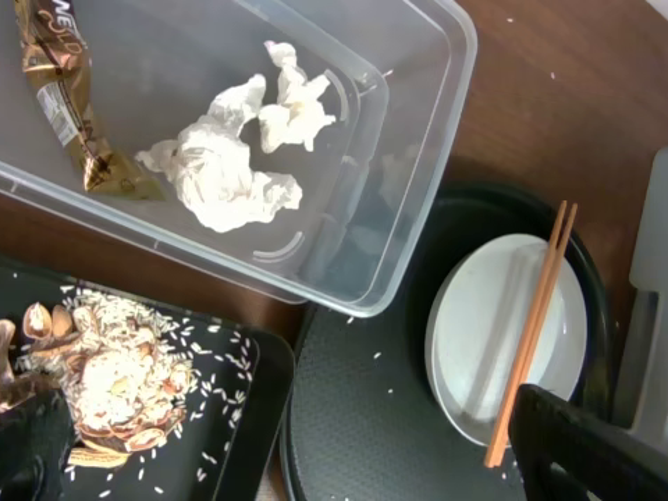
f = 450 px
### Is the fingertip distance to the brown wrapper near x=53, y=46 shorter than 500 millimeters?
Yes.

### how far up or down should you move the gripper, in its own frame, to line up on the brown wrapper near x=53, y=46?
Up 65 millimeters.

